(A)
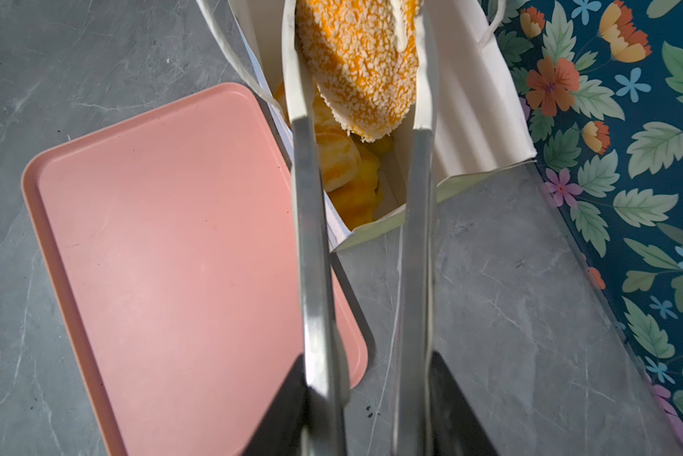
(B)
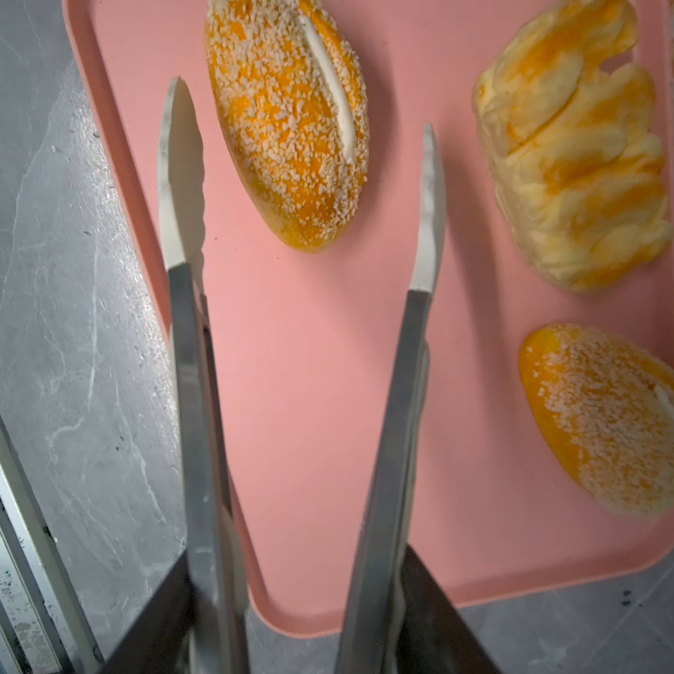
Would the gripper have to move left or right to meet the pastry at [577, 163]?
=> right
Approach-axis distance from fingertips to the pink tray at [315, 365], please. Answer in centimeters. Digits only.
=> 13.9
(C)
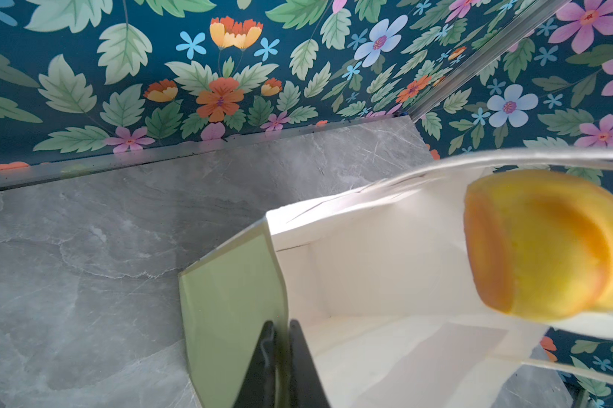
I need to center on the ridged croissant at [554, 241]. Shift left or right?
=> right
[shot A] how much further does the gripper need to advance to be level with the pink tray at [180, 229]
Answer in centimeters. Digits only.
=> 26.3
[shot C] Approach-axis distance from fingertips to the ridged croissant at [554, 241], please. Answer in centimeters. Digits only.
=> 1.1
